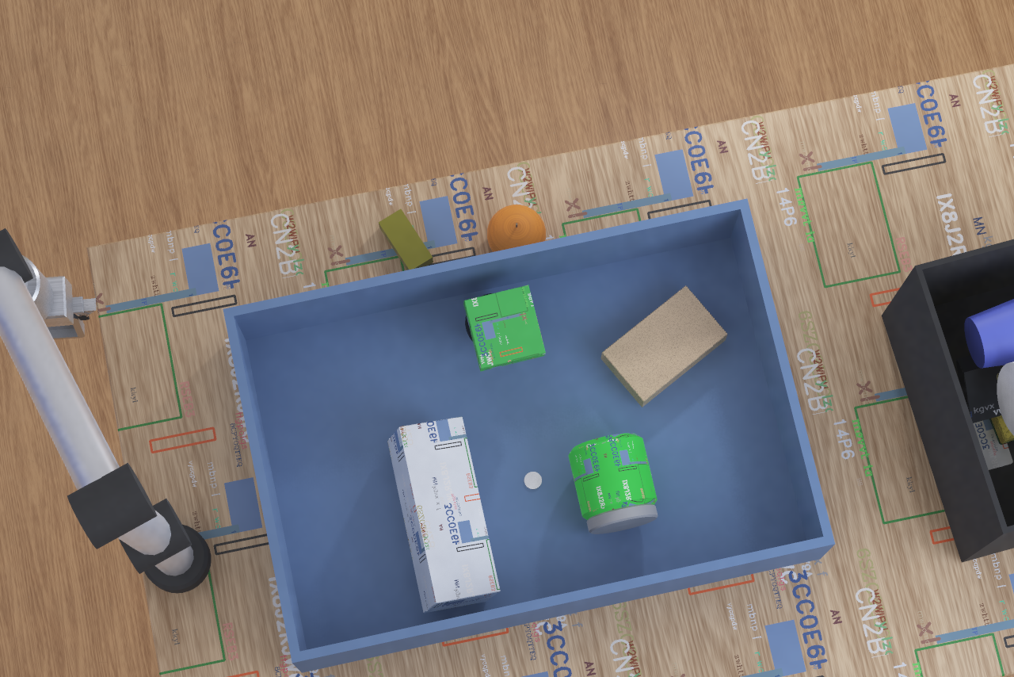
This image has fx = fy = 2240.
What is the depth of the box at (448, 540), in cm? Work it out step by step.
Actual span ≈ 20.8 cm
Opposite edges: (424, 423), (462, 605)
Apparent span = √((462 − 424)² + (605 − 423)²) = 186 px
Depth = focal length × actual span ÷ apparent span = 2240 × 20.8 ÷ 186 = 250.5 cm
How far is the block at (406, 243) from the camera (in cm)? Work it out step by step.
Actual span ≈ 7.2 cm
Opposite edges: (389, 216), (421, 266)
Apparent span = √((421 − 389)² + (266 − 216)²) = 59 px
Depth = focal length × actual span ÷ apparent span = 2240 × 7.2 ÷ 59 = 273.4 cm
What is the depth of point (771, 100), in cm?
350.7
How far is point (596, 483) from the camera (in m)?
2.49
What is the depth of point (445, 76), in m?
3.52
